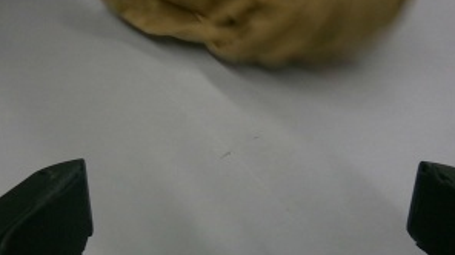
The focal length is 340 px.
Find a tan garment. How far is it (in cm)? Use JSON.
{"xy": [269, 16], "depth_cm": 18.7}
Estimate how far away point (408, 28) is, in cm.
22.7
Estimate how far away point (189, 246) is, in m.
0.159
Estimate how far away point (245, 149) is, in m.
0.185
